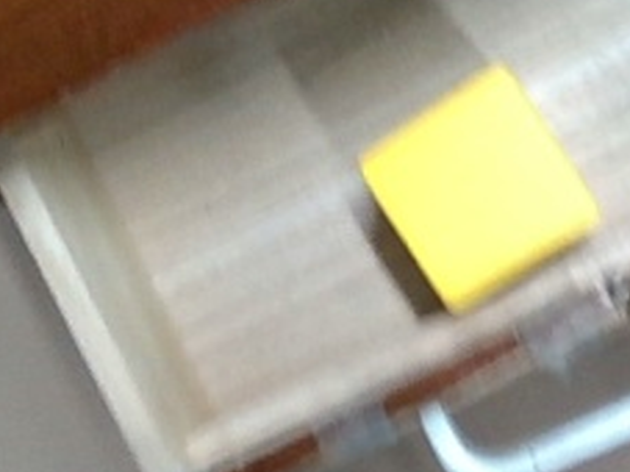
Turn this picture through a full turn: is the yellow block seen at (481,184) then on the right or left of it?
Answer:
right
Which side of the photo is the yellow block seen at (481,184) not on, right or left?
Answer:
left
